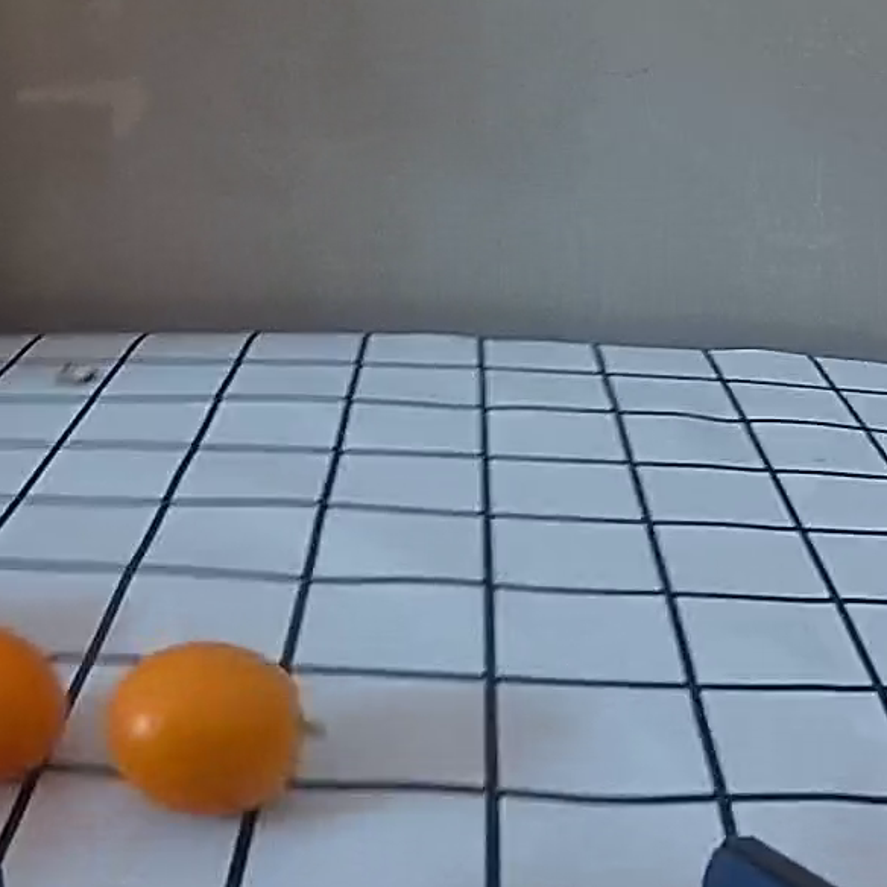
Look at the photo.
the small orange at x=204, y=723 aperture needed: 3.9 cm.
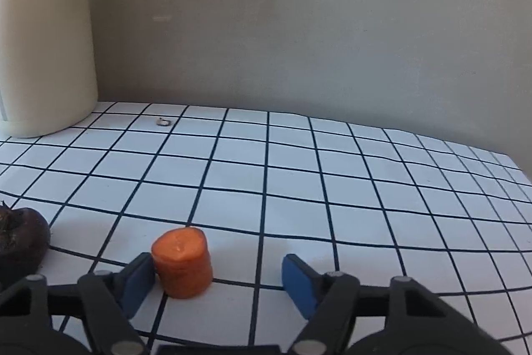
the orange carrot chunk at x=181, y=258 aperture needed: 2.4 cm.
